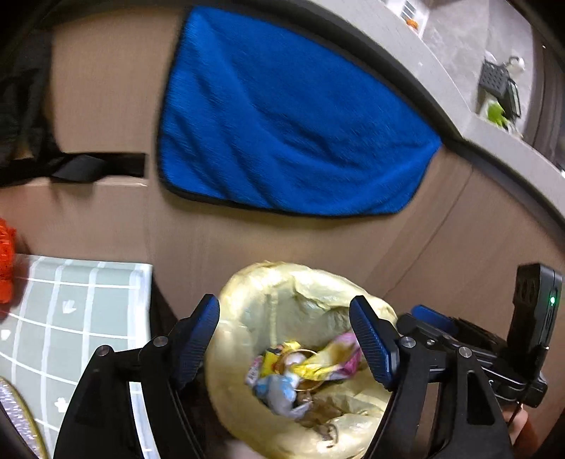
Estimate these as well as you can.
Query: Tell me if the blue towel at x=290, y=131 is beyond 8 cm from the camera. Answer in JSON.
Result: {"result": true}
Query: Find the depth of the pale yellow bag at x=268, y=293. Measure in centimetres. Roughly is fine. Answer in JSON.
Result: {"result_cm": 25}
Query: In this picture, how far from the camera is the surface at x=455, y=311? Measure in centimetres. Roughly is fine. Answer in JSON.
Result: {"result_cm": 26}
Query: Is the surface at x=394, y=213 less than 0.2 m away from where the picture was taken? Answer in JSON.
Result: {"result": false}
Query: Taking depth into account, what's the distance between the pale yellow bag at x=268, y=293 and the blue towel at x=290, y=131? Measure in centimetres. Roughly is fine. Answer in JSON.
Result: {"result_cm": 18}
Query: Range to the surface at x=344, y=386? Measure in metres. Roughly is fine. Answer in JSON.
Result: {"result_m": 0.21}
